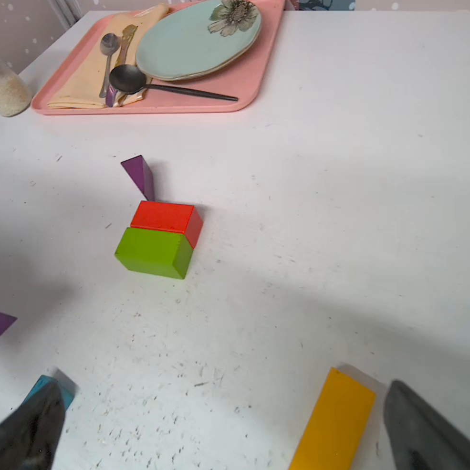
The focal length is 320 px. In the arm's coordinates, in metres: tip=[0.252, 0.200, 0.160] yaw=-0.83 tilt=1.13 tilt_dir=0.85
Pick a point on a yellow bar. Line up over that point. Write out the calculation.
Yellow bar: at (320, 464)
Going straight down, the gripper lands at: (275, 443)
Gap right in the image ~ 0.027 m
Gap up in the image ~ -0.011 m
Image right, in the arm's axes = (cos(yaw), sin(yaw)) = (cos(-0.83), sin(-0.83)) = (0.675, -0.738)
Image up, in the arm's axes = (-sin(yaw), cos(yaw)) = (0.738, 0.675)
Move = gap right * image right + gap up * image up = 0.027 * (0.675, -0.738) + (-0.011) * (0.738, 0.675) = (0.010, -0.027) m
New position = tip + move = (0.252, 0.200) + (0.010, -0.027) = (0.262, 0.173) m
Length of the move = sqrt(0.010**2 + (-0.027)**2) = 0.029 m
Already lined up (within 0.02 m)? 0.029 >= 0.02, so no
